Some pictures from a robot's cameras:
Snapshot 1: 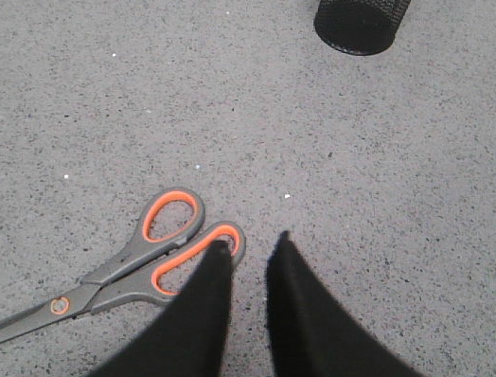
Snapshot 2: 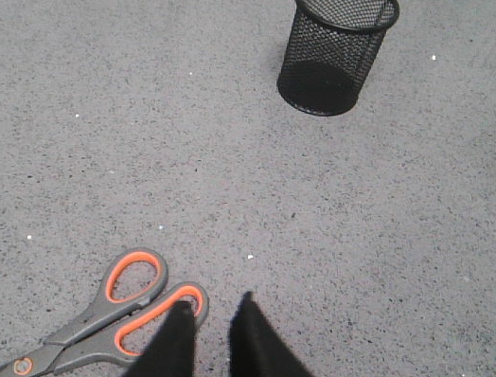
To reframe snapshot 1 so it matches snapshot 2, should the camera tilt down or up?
up
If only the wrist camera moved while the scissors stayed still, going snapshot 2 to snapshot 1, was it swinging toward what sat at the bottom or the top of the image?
the bottom
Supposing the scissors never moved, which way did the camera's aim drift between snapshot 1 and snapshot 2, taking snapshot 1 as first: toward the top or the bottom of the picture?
the top
